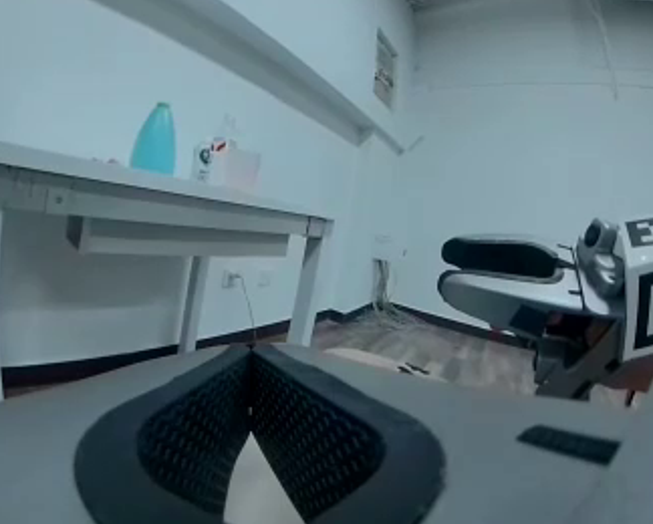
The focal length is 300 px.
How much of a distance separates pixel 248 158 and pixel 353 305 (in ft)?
6.560

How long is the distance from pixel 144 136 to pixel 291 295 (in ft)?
4.931

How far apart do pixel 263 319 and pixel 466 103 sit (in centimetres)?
246.0

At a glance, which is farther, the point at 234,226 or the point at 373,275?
the point at 373,275

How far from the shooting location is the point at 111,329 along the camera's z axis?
0.946 m

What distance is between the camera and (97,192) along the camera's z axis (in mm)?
313

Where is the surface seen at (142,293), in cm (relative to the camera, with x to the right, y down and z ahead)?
(-67.5, 14.2, 101.4)

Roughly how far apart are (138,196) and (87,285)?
720 mm

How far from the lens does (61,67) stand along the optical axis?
55.1cm

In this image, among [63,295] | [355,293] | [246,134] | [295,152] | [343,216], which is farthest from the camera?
[355,293]

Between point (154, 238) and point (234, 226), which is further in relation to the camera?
point (234, 226)

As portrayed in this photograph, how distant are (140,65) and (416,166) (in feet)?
7.944

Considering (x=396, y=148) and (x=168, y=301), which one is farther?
(x=396, y=148)

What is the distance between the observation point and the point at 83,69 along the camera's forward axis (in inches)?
23.96

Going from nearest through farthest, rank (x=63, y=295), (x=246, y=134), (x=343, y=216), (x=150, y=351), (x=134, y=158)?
(x=134, y=158), (x=63, y=295), (x=150, y=351), (x=246, y=134), (x=343, y=216)

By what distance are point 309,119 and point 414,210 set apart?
1428 millimetres

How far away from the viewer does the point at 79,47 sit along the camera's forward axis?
22.54 inches

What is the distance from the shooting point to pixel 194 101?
0.989 metres

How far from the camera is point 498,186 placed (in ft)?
7.919

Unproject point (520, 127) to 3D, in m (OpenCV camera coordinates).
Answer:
(1.672, -1.017, 2.300)

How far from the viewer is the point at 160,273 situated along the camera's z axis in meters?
1.058

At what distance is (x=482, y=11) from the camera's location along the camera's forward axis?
228.5 cm

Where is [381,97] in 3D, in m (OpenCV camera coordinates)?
(0.467, -1.208, 2.126)
